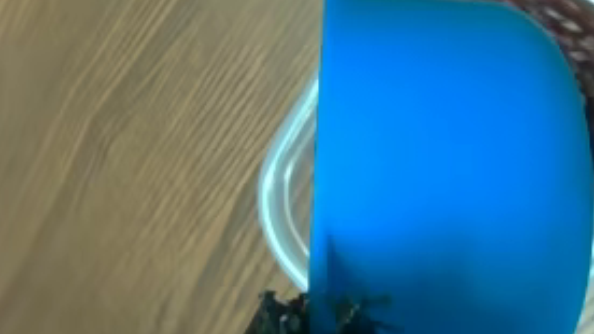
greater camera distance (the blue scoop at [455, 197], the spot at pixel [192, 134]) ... spot at pixel [192, 134]
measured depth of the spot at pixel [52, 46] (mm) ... 426
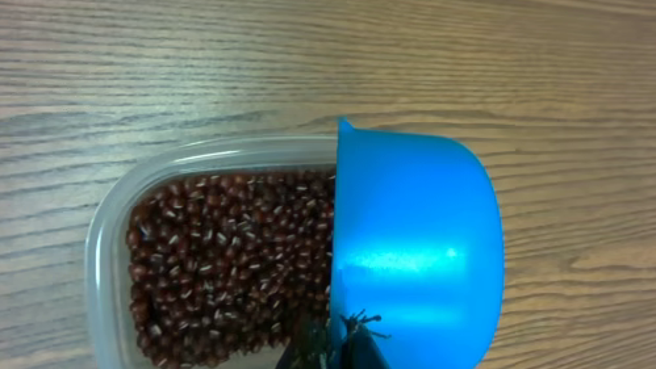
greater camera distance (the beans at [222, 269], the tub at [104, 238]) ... beans
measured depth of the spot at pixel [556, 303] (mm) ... 331
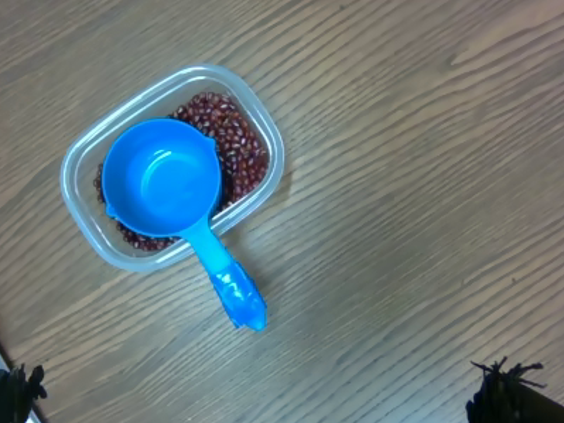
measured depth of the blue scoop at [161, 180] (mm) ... 369
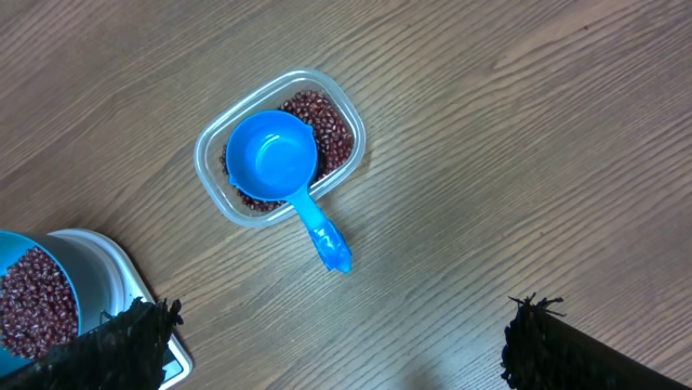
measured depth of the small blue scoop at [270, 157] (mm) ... 375
